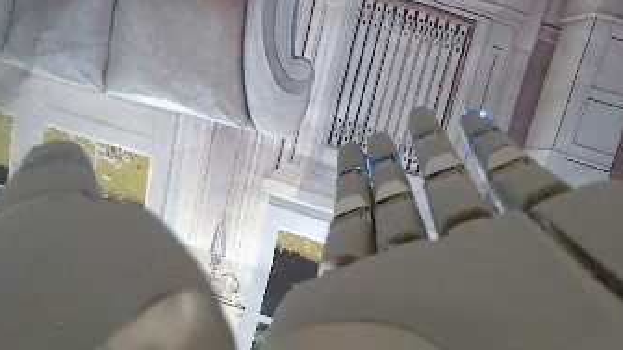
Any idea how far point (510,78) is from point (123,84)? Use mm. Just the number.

490

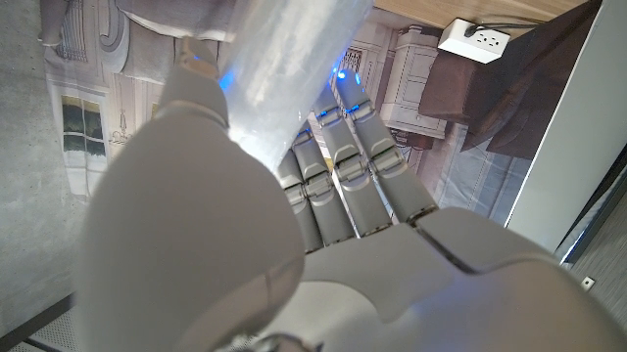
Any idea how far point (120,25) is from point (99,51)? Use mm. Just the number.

113

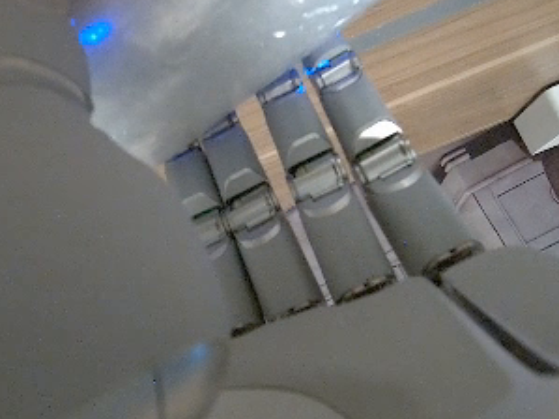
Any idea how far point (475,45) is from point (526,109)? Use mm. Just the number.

250

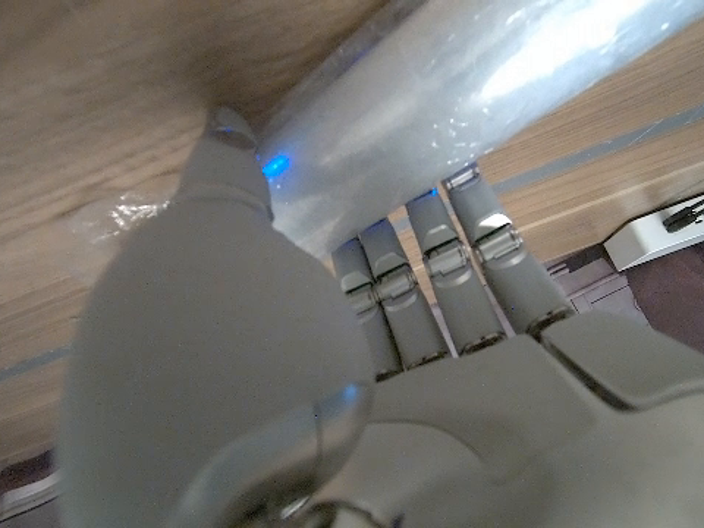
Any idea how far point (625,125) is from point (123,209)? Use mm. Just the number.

282

